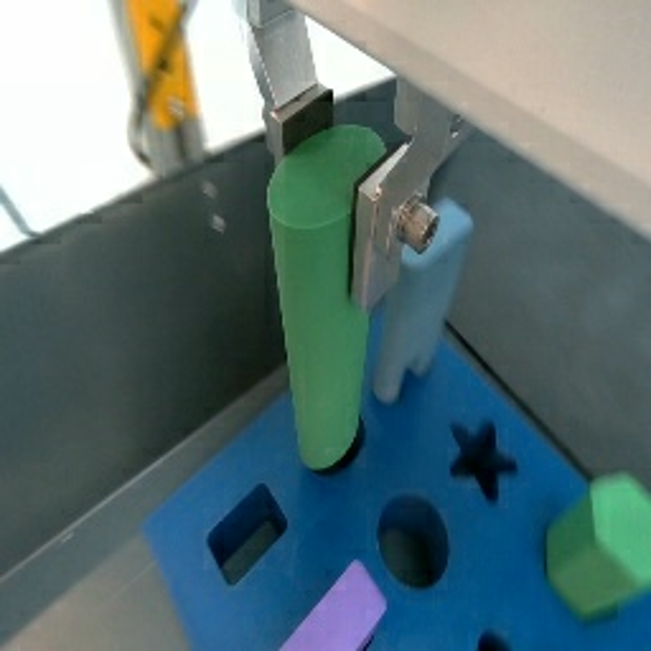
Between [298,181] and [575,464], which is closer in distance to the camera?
[298,181]

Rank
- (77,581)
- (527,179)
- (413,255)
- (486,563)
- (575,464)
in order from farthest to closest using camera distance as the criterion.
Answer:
1. (527,179)
2. (575,464)
3. (77,581)
4. (486,563)
5. (413,255)

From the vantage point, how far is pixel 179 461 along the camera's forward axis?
1.022 ft

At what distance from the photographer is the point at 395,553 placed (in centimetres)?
27.7

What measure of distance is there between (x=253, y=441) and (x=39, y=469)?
0.141m

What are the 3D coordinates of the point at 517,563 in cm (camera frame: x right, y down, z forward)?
(11.8, 10.6, 23.2)

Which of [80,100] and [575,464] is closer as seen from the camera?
[80,100]

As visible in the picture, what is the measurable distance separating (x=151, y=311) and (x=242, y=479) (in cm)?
10.7

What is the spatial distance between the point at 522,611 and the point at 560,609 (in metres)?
0.022

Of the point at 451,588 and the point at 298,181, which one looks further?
the point at 451,588

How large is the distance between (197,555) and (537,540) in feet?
0.670

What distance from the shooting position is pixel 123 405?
0.923 feet

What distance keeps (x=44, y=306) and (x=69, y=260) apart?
0.083ft

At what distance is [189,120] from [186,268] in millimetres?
87

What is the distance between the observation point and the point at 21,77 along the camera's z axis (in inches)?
10.81

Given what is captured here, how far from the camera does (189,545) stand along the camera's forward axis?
23.2 cm

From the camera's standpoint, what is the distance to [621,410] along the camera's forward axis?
0.979ft

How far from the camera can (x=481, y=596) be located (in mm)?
223

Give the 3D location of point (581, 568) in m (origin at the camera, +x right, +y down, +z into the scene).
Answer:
(0.138, 0.095, 0.205)

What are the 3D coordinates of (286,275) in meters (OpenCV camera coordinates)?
(-0.011, -0.013, 0.143)

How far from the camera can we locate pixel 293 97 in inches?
5.43

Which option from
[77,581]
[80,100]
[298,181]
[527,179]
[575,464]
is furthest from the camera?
[527,179]

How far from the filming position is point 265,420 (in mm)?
275
